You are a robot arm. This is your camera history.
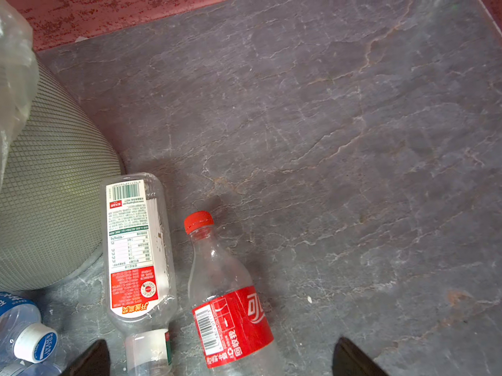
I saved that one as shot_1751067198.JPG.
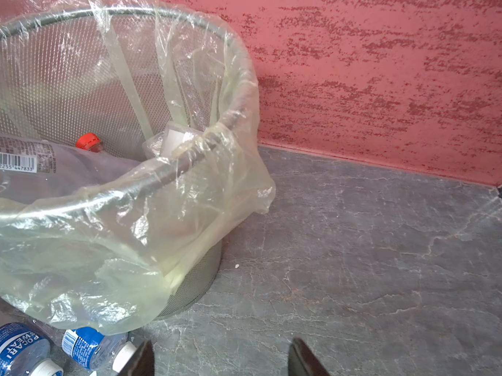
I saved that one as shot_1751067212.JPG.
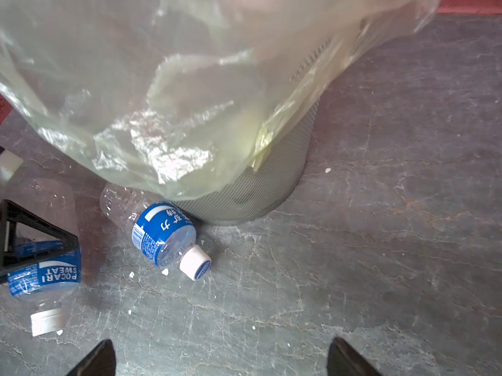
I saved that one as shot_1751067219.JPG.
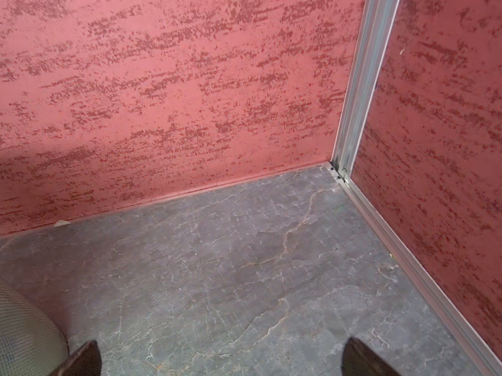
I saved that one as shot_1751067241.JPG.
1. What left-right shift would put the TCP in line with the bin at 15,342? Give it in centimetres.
left: 20.8
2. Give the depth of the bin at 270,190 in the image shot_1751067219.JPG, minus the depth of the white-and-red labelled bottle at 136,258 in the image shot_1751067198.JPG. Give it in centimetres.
4.5
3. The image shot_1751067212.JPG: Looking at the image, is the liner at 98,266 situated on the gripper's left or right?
left
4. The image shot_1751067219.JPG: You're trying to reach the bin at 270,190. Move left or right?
right
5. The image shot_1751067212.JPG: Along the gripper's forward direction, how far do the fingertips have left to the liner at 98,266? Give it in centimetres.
5.7
